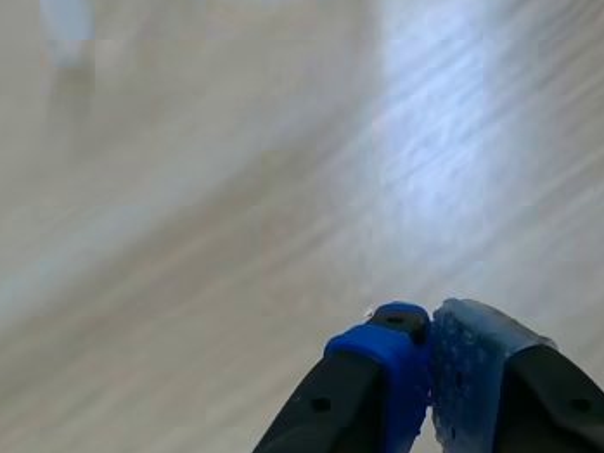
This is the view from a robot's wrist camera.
the spot at pixel (x=333, y=132) z distance from camera: 0.24 m.
the spot at pixel (x=350, y=184) z distance from camera: 0.23 m.
the spot at pixel (x=343, y=187) z distance from camera: 0.23 m.
the spot at pixel (x=125, y=294) z distance from camera: 0.23 m.
the spot at pixel (x=80, y=37) z distance from camera: 0.28 m.
the spot at pixel (x=281, y=78) z distance from camera: 0.26 m.
3D dist the spot at pixel (x=125, y=294) to the spot at pixel (x=343, y=187): 0.08 m.
range to the spot at pixel (x=523, y=197): 0.22 m.
